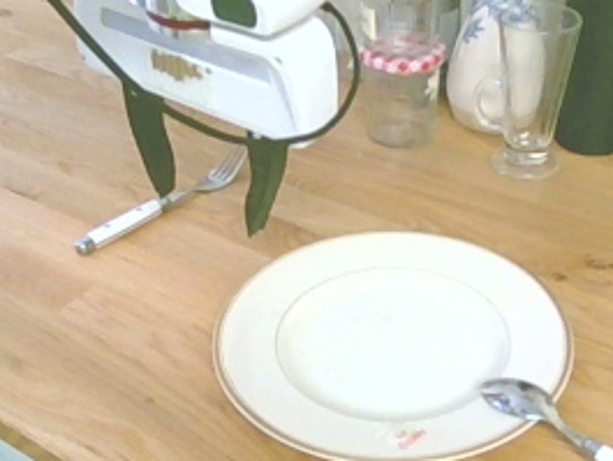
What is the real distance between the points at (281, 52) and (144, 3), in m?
0.09
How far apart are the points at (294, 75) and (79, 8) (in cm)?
18.1
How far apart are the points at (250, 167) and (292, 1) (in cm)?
13.4
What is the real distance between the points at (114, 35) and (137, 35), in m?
0.02
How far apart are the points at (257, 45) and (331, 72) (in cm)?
5.4
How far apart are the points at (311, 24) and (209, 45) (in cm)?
7.0
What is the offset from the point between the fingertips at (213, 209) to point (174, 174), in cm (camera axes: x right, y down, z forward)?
-3.2, -2.8, 0.9
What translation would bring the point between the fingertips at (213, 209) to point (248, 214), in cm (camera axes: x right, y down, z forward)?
3.1, 0.7, -3.6
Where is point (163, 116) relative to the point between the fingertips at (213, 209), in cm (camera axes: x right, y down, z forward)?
-3.2, -6.4, -2.9
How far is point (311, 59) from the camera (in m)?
0.55
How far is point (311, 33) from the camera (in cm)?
55.3
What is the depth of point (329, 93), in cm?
57.8
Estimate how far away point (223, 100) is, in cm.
59.6
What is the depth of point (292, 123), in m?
0.57
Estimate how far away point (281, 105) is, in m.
0.57
